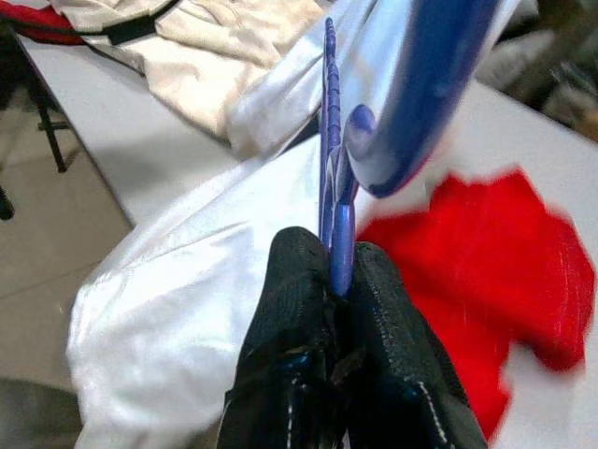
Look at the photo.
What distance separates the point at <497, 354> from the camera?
About 30.4 cm.

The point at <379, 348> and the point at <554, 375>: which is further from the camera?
The point at <554, 375>.

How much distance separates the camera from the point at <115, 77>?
About 52.0 cm.

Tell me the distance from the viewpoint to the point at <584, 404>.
About 29.5 cm.

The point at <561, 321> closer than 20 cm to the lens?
Nope.

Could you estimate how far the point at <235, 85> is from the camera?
About 50.6 cm.

